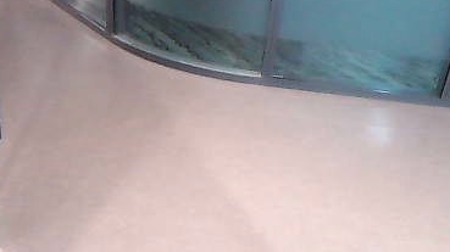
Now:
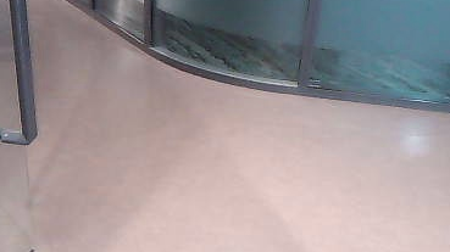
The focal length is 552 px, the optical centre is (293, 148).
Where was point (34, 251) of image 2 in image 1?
[0, 247]
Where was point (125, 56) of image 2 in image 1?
[87, 44]
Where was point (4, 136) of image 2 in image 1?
out of view
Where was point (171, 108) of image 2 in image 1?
[135, 99]
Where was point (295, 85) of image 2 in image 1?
[259, 75]
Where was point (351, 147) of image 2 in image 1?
[313, 138]
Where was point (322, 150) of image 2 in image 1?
[285, 141]
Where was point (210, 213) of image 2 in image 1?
[174, 206]
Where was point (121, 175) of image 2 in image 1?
[85, 169]
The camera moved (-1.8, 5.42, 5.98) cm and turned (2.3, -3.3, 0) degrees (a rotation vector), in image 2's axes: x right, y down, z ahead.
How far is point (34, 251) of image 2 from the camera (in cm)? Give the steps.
In image 1: (0, 247)
Lens distortion: small
With the camera's turn undone = (0, 247) rotated by (-2.3, 3.3, 0) degrees = (37, 267)
Parallax in y = 267 - 251 = 16 px
Pixels from centre = 267 - 148 = 119 px
Depth = (focal length · move down - pixels from centre · move ahead) / parallax = (552 · 5.42 - 119 · 5.98) / 16 = (2991.84 - 711.62) / 16 = 2280.22 / 16 = 142.5 cm
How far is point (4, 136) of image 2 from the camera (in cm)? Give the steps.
In image 1: out of view, so can't triangulate
Depth ≈ 119.1 cm
